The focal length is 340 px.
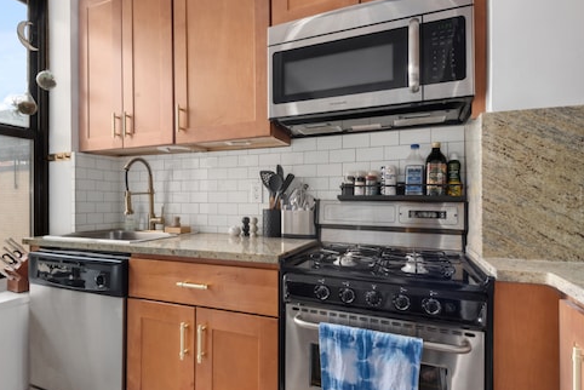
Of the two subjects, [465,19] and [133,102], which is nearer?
[465,19]

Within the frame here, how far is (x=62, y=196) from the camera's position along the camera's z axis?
6.81 feet

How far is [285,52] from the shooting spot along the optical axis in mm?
1605

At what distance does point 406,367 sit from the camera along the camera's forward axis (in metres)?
1.10

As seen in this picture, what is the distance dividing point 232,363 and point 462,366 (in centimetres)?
82

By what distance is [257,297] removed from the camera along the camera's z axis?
4.33ft

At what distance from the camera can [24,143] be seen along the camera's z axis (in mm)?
2028

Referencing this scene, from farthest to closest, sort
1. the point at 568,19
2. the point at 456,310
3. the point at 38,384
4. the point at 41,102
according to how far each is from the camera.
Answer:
1. the point at 41,102
2. the point at 38,384
3. the point at 568,19
4. the point at 456,310

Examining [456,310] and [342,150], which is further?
[342,150]

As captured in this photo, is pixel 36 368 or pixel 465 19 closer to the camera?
pixel 465 19

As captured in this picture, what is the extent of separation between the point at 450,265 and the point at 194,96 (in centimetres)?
146

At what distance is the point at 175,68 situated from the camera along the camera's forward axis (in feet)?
6.06

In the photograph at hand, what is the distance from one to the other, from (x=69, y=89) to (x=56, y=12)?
54 centimetres

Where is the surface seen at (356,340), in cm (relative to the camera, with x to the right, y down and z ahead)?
(21, 49, 115)

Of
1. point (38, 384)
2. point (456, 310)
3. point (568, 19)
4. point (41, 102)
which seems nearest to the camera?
point (456, 310)

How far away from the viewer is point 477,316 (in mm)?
1087

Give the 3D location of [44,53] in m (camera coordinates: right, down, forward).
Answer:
(-1.66, -0.95, 2.11)

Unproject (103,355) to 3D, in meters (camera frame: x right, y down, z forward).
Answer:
(-0.90, 0.77, 1.52)

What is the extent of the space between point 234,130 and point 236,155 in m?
0.39

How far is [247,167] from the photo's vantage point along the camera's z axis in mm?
2078

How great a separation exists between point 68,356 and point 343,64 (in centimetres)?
194

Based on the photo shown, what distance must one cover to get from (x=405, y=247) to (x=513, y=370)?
72 centimetres

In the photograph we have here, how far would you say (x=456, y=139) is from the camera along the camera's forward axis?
175 centimetres
